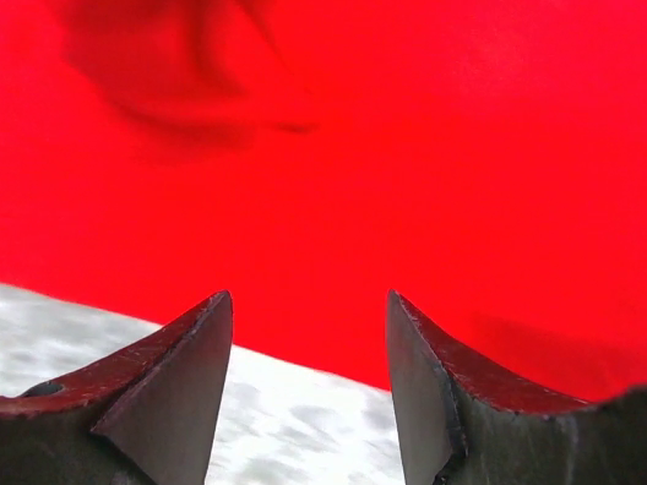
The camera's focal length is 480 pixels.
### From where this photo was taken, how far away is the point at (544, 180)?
19.8 cm

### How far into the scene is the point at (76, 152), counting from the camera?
24.9 cm

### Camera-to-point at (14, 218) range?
25.9 cm

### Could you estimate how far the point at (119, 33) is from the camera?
23.9 cm

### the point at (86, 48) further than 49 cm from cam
no

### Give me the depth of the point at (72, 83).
24.7 cm

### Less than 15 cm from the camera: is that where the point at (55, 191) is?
no

